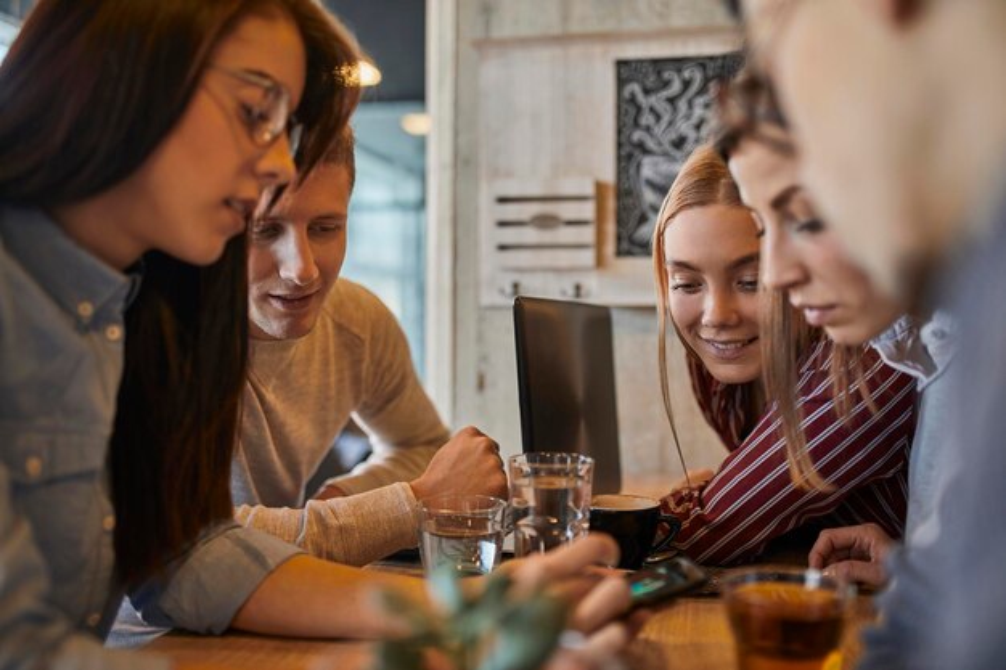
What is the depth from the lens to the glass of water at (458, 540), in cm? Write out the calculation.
Edge pixels: (420, 535), (503, 535)
Physical span parallel to the image plane ~ 9.0 cm
Apparent span = 503 - 420 = 83 px
Focal length ~ 970 px
Depth = focal length * physical span / apparent span = 970 * 9.0 / 83 = 105.2 cm
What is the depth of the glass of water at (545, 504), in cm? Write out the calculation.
Edge pixels: (540, 451), (540, 553)
Physical span parallel to the image plane ~ 10.5 cm
Apparent span = 553 - 451 = 102 px
Depth = focal length * physical span / apparent span = 970 * 10.5 / 102 = 99.9 cm
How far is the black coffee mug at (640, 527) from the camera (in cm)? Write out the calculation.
Edge pixels: (589, 527), (680, 527)
Physical span parallel to the image plane ~ 10.4 cm
Apparent span = 680 - 589 = 91 px
Depth = focal length * physical span / apparent span = 970 * 10.4 / 91 = 110.9 cm
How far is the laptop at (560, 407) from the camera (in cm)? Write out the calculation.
Edge pixels: (583, 302), (594, 492)
Physical span parallel to the image plane ~ 32.6 cm
Apparent span = sqrt((594 - 583)**2 + (492 - 302)**2) = 190 px
Depth = focal length * physical span / apparent span = 970 * 32.6 / 190 = 166.4 cm
